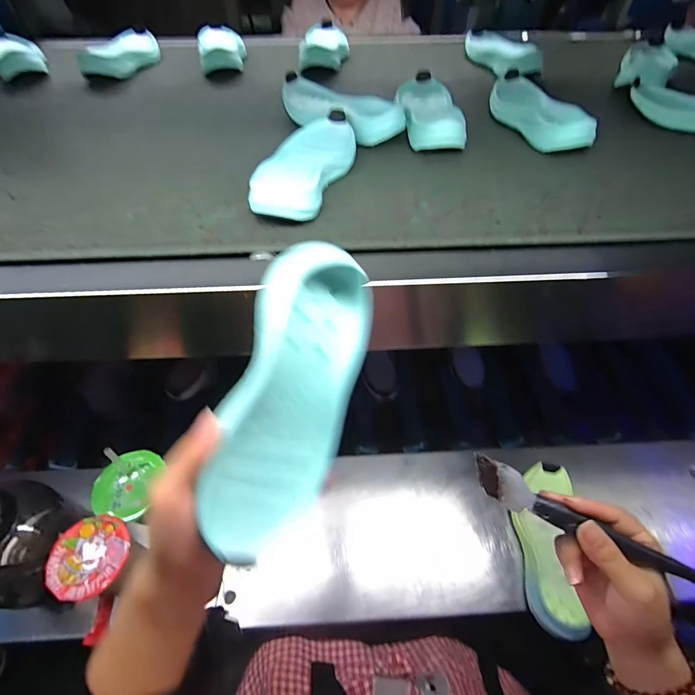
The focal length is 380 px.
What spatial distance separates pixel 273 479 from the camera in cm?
26.1

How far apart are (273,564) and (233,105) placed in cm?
73.6

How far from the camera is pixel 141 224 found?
405mm

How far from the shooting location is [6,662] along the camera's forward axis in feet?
3.243

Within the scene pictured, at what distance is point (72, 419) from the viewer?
834 mm

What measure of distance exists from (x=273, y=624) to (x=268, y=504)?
16.12 inches

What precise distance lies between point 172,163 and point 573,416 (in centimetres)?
84.7

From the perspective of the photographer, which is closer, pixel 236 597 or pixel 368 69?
pixel 236 597

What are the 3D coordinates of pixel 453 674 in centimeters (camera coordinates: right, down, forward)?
(13.5, 41.8, 48.5)

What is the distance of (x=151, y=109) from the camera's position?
610 mm

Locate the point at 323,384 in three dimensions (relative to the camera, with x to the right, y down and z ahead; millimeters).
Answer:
(-17, 27, 272)

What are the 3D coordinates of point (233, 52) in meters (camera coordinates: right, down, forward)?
(-0.204, -0.526, 0.678)

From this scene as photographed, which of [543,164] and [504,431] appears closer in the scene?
[543,164]

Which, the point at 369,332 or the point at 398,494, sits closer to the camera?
the point at 369,332

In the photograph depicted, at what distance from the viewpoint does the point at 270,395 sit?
0.848ft

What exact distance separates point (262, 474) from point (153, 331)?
0.466 metres

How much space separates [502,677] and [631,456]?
1.349ft

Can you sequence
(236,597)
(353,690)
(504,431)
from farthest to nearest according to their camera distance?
(504,431) → (236,597) → (353,690)

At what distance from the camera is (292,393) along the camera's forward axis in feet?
0.877

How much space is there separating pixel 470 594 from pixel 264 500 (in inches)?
17.78

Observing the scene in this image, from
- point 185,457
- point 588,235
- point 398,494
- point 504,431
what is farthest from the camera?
point 504,431

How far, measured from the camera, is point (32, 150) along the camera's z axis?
1.692 feet

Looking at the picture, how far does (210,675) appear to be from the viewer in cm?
55.8
